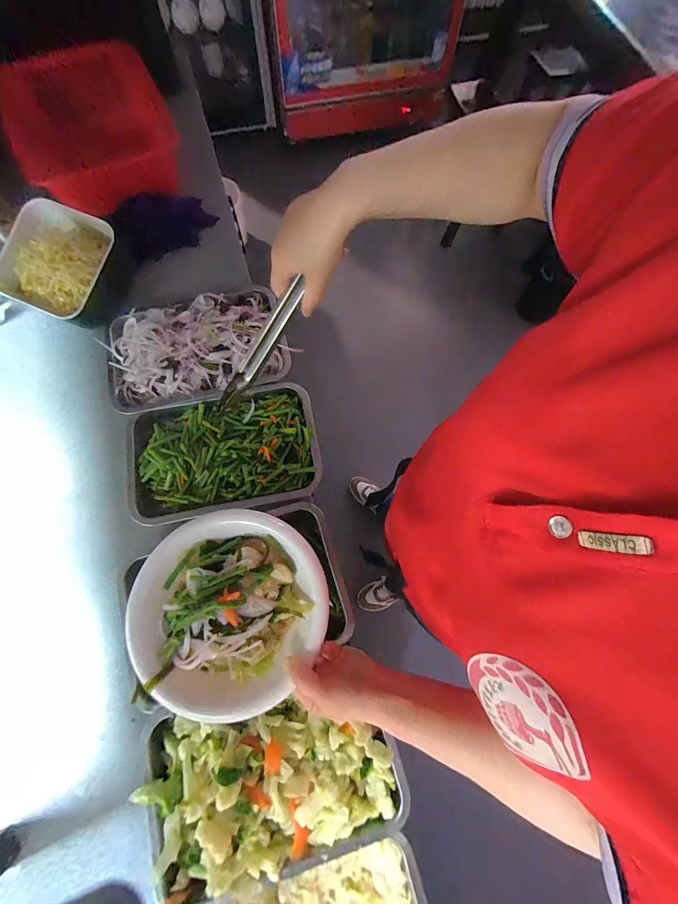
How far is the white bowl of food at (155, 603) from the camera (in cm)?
37.4
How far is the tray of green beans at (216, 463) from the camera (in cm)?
55.6
